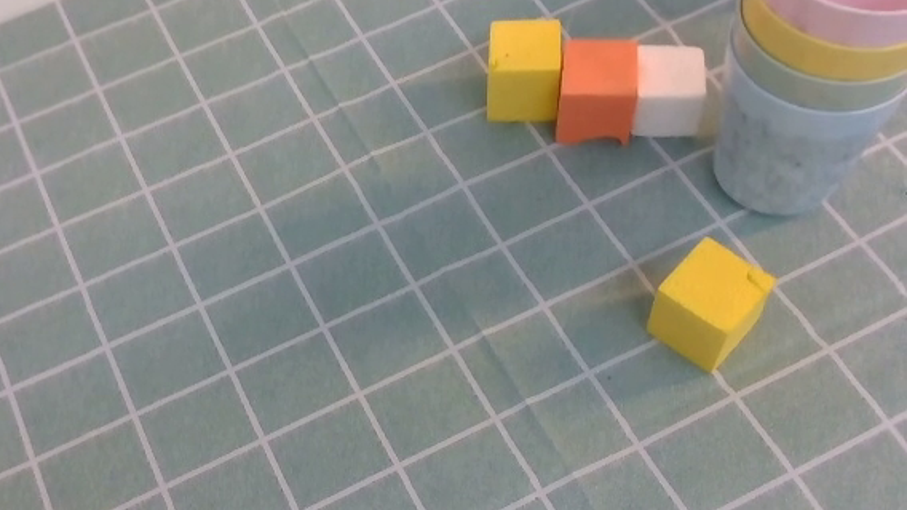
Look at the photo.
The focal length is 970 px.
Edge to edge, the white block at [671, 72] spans 3 centimetres.
